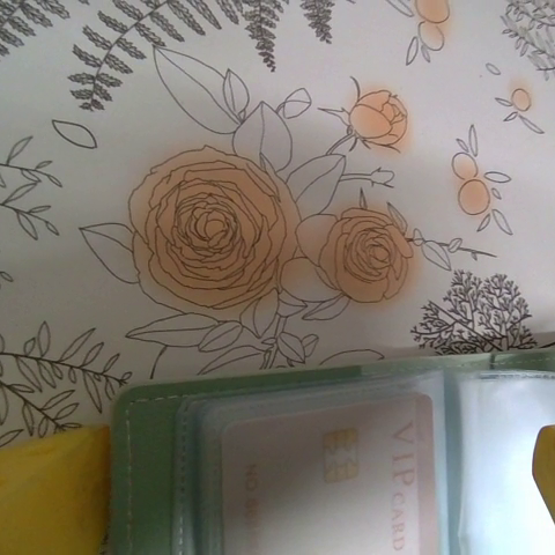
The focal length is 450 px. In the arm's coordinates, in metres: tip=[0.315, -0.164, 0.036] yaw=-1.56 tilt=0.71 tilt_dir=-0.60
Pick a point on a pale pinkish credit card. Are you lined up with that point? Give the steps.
Pale pinkish credit card: pixel (337, 480)
Where the gripper would land if it went straight down: (330, 435)
Offset right in the picture ≈ 0.002 m
Offset up in the picture ≈ -0.010 m
Picture right, in the arm's axes = (cos(yaw), sin(yaw)) = (cos(-1.56), sin(-1.56)) = (0.011, -1.000)
Picture up, in the arm's axes = (-sin(yaw), cos(yaw)) = (1.000, 0.011)
Move = offset right · picture right + offset up · picture up = 0.002 · (0.011, -1.000) + (-0.010) · (1.000, 0.011) = (-0.010, -0.002) m
New position = tip + move = (0.315, -0.164) + (-0.010, -0.002) = (0.305, -0.166) m
Length of the move = √((-0.010)² + (-0.002)²) = 0.010 m
Lined up (within 0.02 m)? 0.010 < 0.02, so yes
